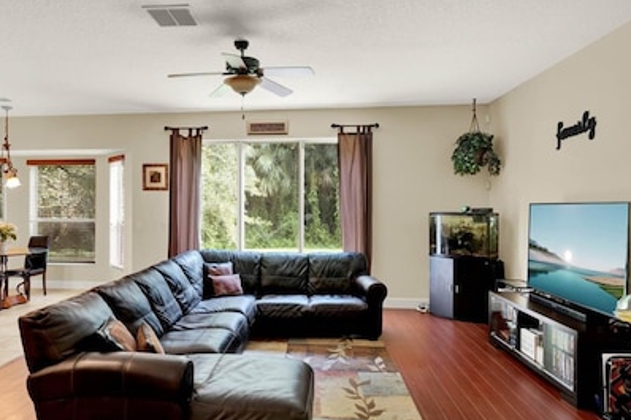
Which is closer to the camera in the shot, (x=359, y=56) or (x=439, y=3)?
(x=439, y=3)

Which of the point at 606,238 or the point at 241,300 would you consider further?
the point at 241,300

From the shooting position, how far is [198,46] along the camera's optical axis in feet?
12.6

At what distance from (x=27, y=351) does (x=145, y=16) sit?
7.58 feet

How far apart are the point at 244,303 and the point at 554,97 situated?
3.56m

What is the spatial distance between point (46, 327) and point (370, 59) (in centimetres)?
338

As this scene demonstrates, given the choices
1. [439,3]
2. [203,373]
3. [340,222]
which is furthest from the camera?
[340,222]

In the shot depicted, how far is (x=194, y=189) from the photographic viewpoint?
6289mm

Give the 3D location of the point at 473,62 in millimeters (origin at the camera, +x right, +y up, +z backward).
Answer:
(1428, 1364, -4506)

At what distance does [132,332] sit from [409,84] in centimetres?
383

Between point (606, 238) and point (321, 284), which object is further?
point (321, 284)

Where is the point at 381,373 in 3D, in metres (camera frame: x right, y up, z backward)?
(0.52, -1.34, -3.95)

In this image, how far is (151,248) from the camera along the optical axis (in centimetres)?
646

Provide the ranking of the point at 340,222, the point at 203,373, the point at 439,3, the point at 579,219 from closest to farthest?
the point at 203,373 < the point at 439,3 < the point at 579,219 < the point at 340,222

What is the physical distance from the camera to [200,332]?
11.6 ft

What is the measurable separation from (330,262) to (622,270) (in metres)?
2.74

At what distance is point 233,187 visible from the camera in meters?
6.59

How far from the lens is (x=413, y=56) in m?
4.26

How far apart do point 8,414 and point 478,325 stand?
15.4 ft

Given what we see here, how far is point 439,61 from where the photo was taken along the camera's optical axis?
4.42 metres

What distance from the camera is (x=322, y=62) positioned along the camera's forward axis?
437 centimetres

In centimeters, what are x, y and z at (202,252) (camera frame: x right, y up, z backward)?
(-134, -50, -535)

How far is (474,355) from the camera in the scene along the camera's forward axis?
14.7 feet
